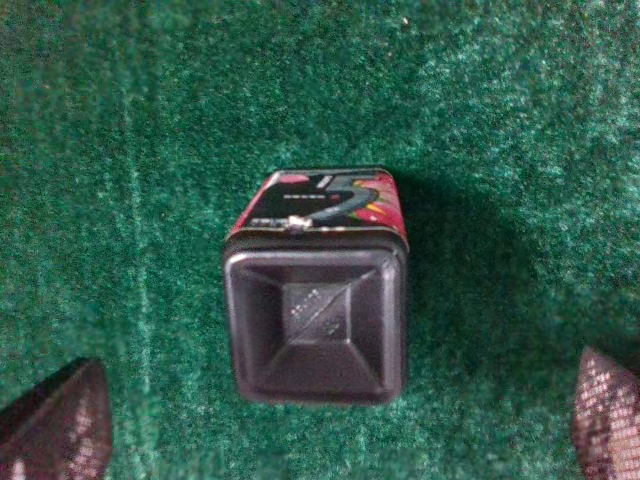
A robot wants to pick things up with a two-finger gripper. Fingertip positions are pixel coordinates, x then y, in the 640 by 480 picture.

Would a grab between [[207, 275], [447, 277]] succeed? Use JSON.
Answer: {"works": true}

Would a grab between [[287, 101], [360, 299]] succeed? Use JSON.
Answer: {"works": false, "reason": "finger_hits_object"}

